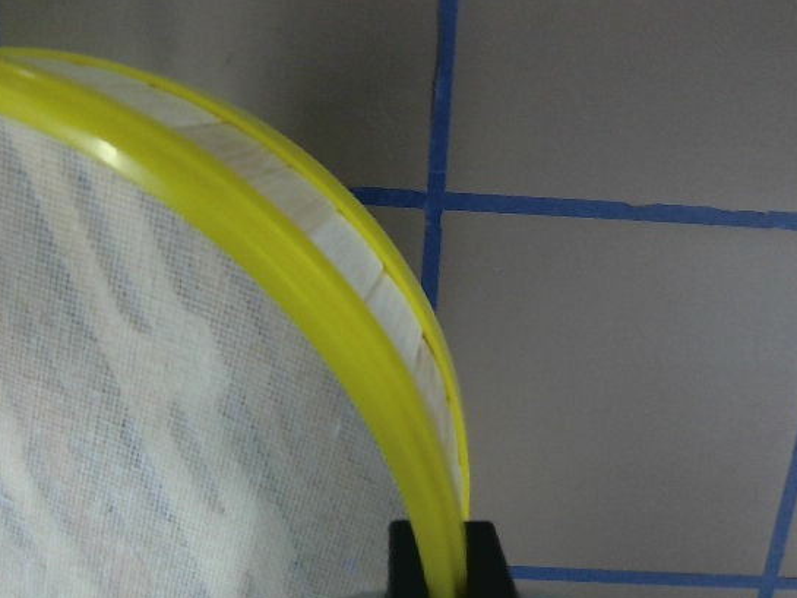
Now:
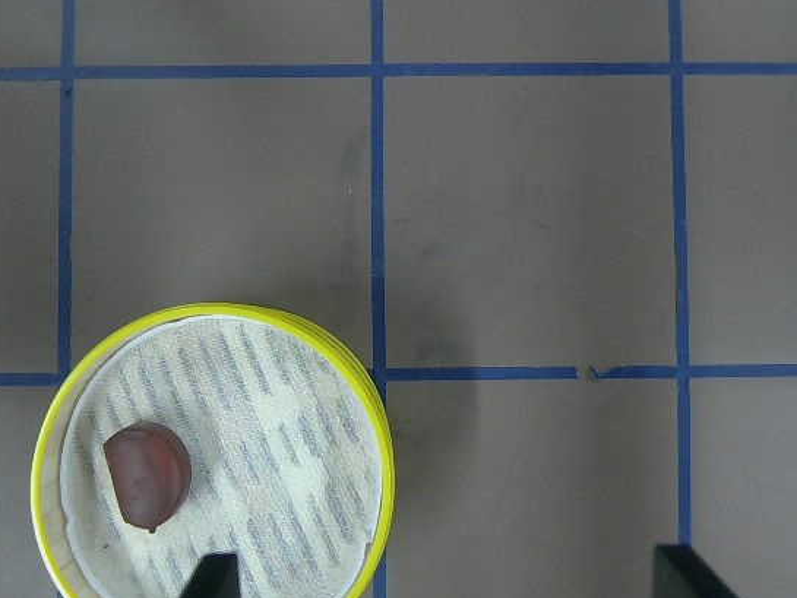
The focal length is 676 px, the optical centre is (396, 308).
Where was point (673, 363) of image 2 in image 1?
[421, 187]
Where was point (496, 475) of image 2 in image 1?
hidden
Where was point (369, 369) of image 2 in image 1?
out of view
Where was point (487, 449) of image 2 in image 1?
hidden
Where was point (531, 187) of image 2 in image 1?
out of view
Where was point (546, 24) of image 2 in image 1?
out of view
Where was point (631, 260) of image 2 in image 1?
[370, 27]
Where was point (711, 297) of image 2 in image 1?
[486, 93]
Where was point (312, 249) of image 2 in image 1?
out of view
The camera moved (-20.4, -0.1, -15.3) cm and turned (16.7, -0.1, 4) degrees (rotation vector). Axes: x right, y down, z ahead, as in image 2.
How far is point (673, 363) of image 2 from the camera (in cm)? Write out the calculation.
In image 1: (421, 187)
Lens distortion: small
Corrected for the turn = (421, 187) rotated by (-16.7, 0.1, -4) degrees = (420, 384)
Parallax in x = 420 − 673 = -253 px
Pixels from centre = 420 − 396 = 24 px
Depth = (focal length × move right − pixels from centre × move ahead) ÷ parallax = (676 × (-20.4) − 24 × (-15.3)) ÷ (-253) = (-13790.4 − (-367.2)) ÷ (-253) = -13423.2 ÷ (-253) = 53.1 cm
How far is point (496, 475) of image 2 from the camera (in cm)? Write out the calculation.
In image 1: hidden, so can't triangulate
Depth by eye ≈ 52.8 cm
